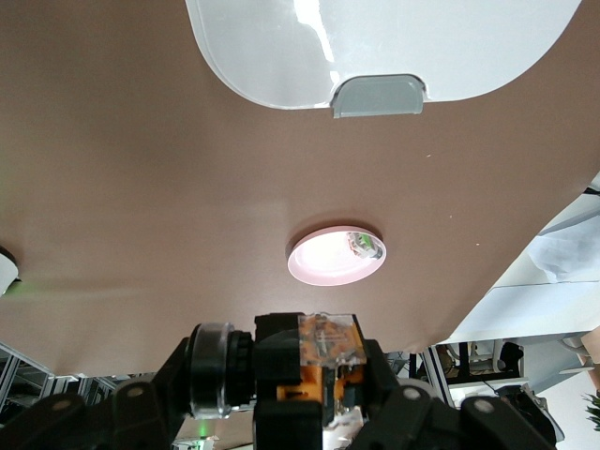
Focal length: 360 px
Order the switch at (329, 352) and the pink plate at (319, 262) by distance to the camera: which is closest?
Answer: The switch is closest.
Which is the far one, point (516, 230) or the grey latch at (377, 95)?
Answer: Point (516, 230) is the more distant one.
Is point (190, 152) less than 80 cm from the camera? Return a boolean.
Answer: true
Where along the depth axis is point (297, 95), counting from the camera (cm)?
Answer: Approximately 24.6 cm.
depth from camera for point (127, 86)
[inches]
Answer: Roughly 15.3 in.
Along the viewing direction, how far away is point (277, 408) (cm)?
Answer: I'd say 11.9 cm.
